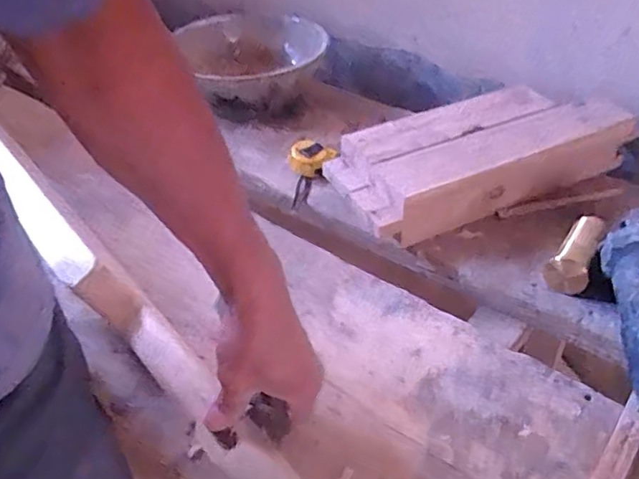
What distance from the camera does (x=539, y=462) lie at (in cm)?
45.7

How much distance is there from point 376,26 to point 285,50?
0.590 feet

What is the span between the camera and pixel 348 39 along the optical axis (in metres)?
1.165

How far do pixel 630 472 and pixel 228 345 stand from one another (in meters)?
0.358

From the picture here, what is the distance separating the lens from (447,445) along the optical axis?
47.4cm

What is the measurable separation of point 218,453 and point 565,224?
0.534 metres

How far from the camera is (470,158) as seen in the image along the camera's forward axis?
27.31 inches

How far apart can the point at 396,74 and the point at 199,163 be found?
0.813 metres

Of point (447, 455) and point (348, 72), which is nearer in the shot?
point (447, 455)

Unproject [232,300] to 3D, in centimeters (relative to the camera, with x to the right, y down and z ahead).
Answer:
(-6.4, 4.6, 41.4)

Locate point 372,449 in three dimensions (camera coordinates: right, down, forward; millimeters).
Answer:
(47, 188, 476)

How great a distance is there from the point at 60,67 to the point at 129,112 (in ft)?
0.138

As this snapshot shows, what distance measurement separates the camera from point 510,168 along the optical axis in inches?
27.56

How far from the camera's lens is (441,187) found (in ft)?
2.135

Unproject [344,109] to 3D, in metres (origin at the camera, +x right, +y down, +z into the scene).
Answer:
(0.045, -0.219, 0.986)

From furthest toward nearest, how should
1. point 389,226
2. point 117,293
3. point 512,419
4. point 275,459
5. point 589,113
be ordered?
point 589,113 > point 389,226 > point 117,293 > point 512,419 > point 275,459

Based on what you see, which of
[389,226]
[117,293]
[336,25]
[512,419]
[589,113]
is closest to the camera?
[512,419]

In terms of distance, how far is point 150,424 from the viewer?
522 mm

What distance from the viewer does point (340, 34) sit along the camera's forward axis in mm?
1170

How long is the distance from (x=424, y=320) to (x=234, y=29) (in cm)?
77.4

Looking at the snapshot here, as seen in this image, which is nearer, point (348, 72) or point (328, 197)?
point (328, 197)

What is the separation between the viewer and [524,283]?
63.6cm

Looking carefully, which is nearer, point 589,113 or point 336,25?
point 589,113
